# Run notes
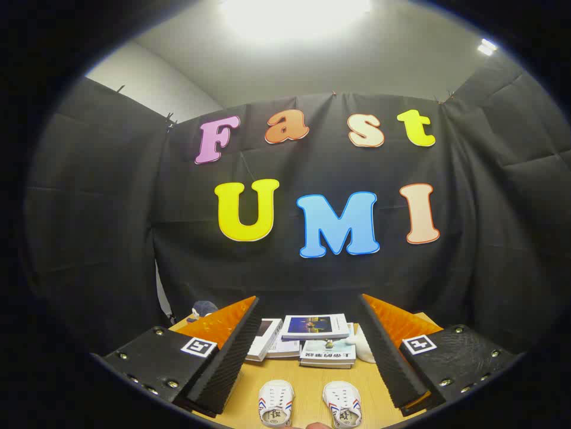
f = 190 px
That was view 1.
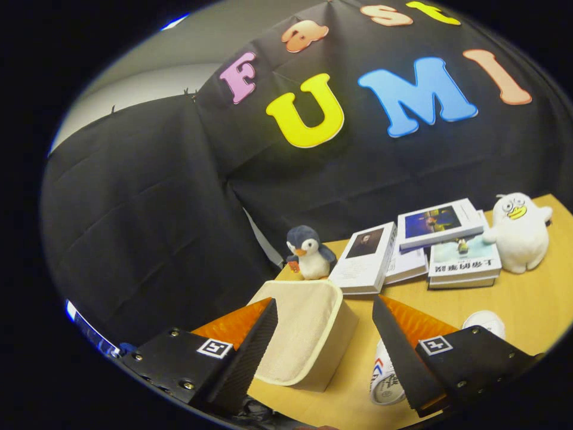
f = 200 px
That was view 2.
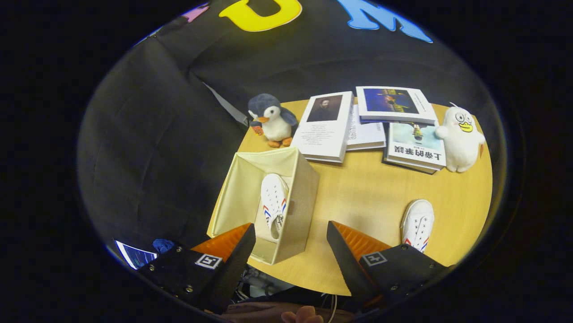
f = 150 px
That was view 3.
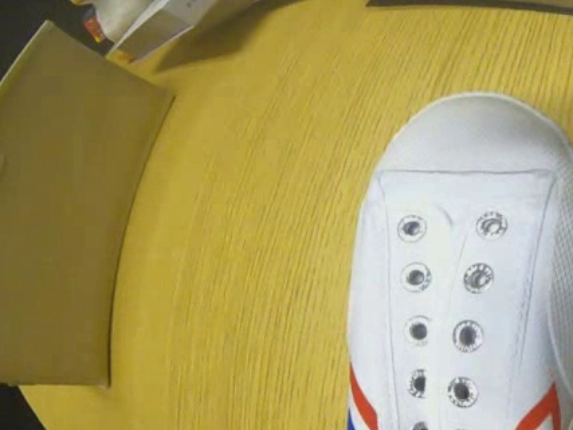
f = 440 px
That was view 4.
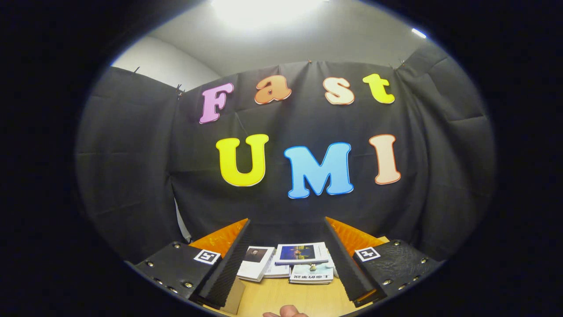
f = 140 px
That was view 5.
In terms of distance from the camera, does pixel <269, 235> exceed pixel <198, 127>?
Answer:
no
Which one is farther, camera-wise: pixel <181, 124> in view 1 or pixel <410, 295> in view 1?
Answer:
It's pixel <181, 124> in view 1.
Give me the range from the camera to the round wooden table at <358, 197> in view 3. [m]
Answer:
0.350 m, roughly.
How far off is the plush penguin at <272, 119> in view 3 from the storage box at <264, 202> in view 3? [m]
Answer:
Around 0.293 m, point to point.
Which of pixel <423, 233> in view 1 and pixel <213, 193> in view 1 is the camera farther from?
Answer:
The more distant is pixel <213, 193> in view 1.
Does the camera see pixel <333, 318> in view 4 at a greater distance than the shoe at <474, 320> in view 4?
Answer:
yes
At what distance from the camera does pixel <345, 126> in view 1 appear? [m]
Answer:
The depth is 0.876 m.
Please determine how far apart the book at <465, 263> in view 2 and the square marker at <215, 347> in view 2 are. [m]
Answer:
About 0.458 m apart.
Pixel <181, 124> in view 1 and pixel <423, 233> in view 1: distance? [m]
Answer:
About 1.756 m.
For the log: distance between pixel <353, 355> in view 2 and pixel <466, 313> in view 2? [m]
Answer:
About 0.264 m, straight-line.
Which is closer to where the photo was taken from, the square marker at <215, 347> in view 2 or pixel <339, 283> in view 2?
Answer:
The square marker at <215, 347> in view 2, I think.
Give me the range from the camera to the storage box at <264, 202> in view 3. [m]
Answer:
Approximately 0.435 m.
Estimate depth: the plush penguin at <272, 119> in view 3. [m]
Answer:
Somewhere near 0.427 m.
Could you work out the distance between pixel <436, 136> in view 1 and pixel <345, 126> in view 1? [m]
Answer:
approx 0.497 m
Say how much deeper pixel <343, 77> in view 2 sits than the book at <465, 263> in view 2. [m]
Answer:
Pixel <343, 77> in view 2 is farther by 0.264 m.
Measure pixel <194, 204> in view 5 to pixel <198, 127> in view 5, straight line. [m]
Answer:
My estimate is 0.663 m.
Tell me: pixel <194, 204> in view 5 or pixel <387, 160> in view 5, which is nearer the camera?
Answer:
Closer: pixel <387, 160> in view 5
